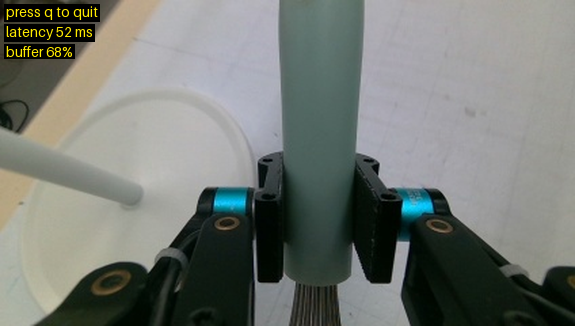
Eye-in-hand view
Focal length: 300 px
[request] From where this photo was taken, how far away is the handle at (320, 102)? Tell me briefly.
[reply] Roughly 3.0 inches from the viewpoint.
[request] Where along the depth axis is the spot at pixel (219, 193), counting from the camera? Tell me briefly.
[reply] 3.4 inches from the camera.
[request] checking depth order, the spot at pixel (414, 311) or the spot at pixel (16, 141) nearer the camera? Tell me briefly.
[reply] the spot at pixel (414, 311)
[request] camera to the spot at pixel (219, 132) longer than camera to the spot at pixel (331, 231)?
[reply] Yes
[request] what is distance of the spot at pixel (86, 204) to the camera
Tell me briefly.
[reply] About 9.8 inches from the camera.
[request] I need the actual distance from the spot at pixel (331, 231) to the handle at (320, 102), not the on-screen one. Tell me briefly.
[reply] Around 1.6 inches, point to point.
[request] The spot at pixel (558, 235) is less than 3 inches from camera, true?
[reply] No
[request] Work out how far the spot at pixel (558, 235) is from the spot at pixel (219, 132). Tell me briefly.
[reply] 10.2 inches
